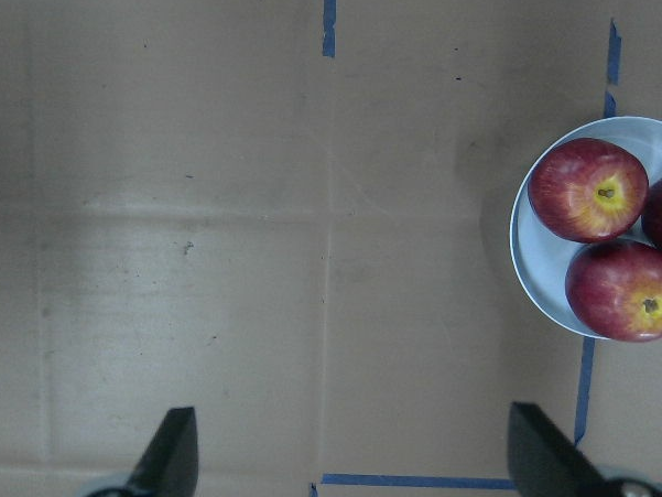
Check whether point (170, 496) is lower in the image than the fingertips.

yes

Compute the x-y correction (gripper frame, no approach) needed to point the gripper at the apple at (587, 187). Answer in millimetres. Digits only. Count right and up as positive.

(181, 71)

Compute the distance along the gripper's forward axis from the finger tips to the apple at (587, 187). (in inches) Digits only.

8

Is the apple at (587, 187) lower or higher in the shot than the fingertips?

higher

